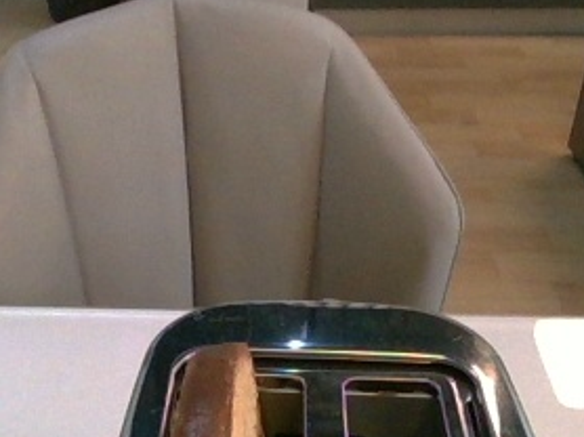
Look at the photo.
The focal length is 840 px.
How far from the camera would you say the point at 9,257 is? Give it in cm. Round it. about 77 cm
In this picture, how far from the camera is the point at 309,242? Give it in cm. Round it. about 91 cm
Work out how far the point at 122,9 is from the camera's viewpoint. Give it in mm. about 854 mm
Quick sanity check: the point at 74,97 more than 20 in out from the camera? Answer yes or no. yes
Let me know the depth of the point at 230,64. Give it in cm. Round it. about 87 cm
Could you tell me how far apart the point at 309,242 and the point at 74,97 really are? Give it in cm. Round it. about 29 cm
